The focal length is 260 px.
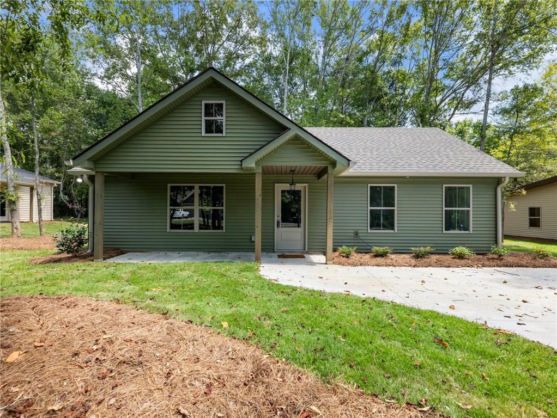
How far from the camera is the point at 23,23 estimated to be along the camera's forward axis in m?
3.80

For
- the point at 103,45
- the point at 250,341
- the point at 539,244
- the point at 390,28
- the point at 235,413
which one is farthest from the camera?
the point at 390,28

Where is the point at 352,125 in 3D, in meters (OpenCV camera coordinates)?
(6.18, -7.00, 21.36)

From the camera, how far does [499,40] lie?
49.6ft

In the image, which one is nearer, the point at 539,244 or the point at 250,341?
the point at 250,341

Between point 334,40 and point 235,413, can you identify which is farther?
point 334,40

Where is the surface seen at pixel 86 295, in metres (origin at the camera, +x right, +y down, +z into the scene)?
(-3.27, 1.48, 4.35)

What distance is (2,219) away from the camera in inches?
680

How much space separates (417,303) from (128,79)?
2184cm

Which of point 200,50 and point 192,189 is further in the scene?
point 200,50

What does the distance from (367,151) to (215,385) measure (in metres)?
9.87

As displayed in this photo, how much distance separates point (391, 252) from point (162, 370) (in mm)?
8144

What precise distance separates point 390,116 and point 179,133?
64.9 feet

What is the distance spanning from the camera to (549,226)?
46.8 ft

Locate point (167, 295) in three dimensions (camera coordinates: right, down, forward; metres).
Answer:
(-1.95, 1.51, 4.47)

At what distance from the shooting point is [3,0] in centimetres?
351

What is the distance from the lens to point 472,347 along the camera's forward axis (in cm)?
296

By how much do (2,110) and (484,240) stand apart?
667 inches

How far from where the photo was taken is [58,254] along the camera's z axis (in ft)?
26.7

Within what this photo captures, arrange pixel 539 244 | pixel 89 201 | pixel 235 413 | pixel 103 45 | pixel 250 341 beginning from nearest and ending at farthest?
pixel 235 413 → pixel 250 341 → pixel 89 201 → pixel 539 244 → pixel 103 45

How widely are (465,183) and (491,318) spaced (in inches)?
272

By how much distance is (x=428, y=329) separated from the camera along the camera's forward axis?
3383mm

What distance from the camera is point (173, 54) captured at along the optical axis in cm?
1952
